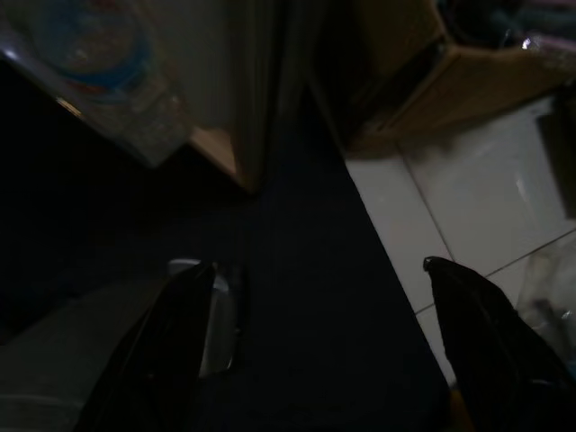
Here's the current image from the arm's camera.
Q1. What distance separates the spot at 480,246 from the camera? Round it.
A1. 70 cm

Q2. What distance separates the spot at 132,111 from the camera? Round it.
A2. 23 cm

Q3. What distance separates the spot at 355,158 from the camera? Round it.
A3. 70 cm

